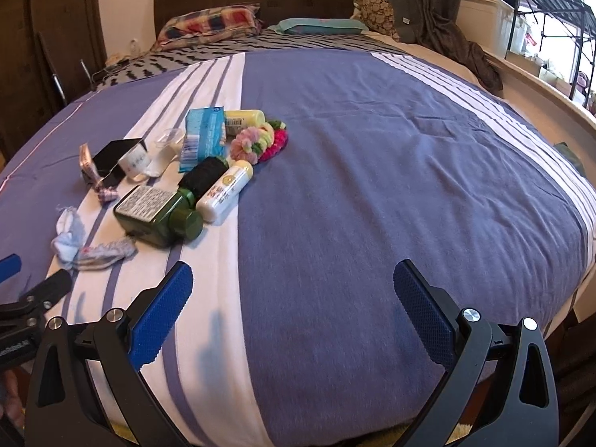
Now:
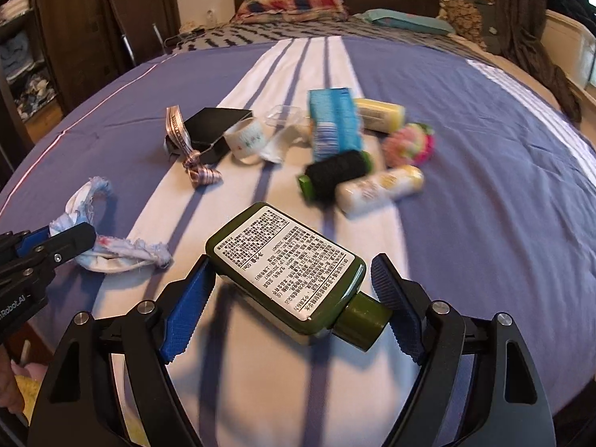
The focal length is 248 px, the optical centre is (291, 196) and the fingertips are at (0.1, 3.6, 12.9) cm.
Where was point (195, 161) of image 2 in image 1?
[100, 185]
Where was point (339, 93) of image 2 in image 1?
[213, 109]
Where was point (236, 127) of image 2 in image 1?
[127, 153]
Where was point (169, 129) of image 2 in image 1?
[82, 163]
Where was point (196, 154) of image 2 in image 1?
[101, 180]
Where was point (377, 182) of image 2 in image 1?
[220, 181]
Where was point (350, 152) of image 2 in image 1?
[206, 159]
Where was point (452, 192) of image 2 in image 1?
[296, 172]
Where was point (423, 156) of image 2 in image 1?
[273, 148]
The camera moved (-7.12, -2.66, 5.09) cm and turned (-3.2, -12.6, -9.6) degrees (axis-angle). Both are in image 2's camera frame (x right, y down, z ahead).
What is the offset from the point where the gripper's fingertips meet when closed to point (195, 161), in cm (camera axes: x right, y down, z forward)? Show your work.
Same point in image 1: (100, 185)
Lens distortion: too large to triangulate
Depth by eye: about 21.1 cm
Right of the camera: about -8.7 cm
Down from the camera: about -3.2 cm
From the fingertips = (right, down, depth) - fingertips = (-8.7, -3.2, 21.1) - (0.1, 3.6, 12.9) = (-8.8, -6.8, 8.2) cm
Between the fingers? no
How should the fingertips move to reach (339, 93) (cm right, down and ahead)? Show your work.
Same point in image 1: (213, 109)
Lens distortion: too large to triangulate
Depth by eye: about 21.5 cm
Right of the camera: about 4.5 cm
Down from the camera: about -9.6 cm
From the fingertips = (right, down, depth) - fingertips = (4.5, -9.6, 21.5) - (0.1, 3.6, 12.9) = (4.4, -13.2, 8.6) cm
Between the fingers? no
